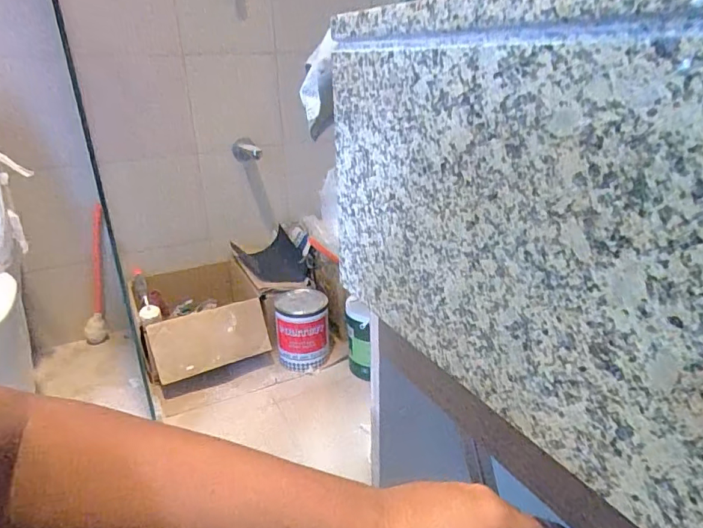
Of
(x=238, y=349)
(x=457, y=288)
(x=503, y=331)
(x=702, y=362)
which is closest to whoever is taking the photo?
(x=702, y=362)

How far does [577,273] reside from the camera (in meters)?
0.24

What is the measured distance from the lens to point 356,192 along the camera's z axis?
0.44m

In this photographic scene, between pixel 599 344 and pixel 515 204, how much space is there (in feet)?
0.28

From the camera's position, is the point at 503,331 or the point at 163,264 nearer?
the point at 503,331

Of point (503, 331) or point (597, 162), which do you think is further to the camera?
point (503, 331)

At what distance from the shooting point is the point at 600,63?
0.690 ft

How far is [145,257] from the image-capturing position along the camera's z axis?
164.1 cm

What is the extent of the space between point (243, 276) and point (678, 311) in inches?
58.83

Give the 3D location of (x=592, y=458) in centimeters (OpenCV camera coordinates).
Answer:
(13.2, 10.7, 26.1)

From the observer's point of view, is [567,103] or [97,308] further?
[97,308]

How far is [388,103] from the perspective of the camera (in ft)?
1.18

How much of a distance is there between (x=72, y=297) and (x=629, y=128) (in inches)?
68.67

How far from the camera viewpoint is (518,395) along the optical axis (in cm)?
30.1

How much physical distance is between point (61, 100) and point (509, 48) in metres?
1.49

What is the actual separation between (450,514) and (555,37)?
286 mm

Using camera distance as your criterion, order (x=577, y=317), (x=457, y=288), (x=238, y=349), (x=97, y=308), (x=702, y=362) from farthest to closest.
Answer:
1. (x=97, y=308)
2. (x=238, y=349)
3. (x=457, y=288)
4. (x=577, y=317)
5. (x=702, y=362)

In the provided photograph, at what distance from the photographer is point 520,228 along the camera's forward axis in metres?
0.27

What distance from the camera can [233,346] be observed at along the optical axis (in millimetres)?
1428

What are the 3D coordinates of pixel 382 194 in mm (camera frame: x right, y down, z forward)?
(26, -58, 397)

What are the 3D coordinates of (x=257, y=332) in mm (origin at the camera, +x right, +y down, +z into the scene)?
(-300, 220, 1513)

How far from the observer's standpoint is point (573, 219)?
239mm

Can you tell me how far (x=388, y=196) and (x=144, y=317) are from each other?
1.21 meters
